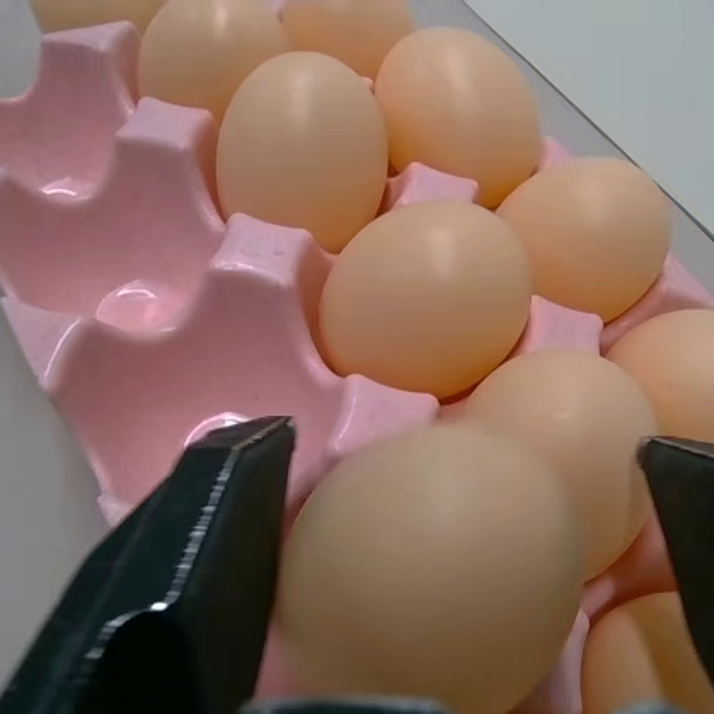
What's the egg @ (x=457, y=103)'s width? Roughly 4.5 cm.
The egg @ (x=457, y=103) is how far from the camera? Roughly 16.4 cm.
